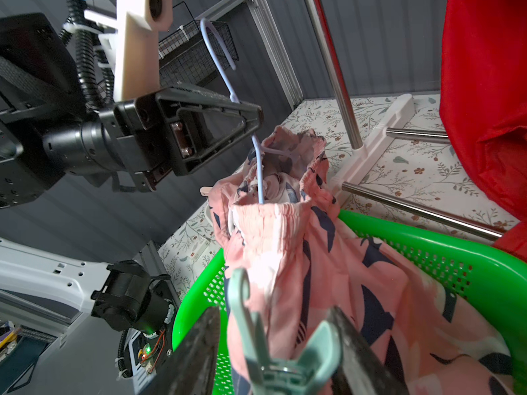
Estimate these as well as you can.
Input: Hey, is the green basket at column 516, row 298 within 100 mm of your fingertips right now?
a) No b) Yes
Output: a
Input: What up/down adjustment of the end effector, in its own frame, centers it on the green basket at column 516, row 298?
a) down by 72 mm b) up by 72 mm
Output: a
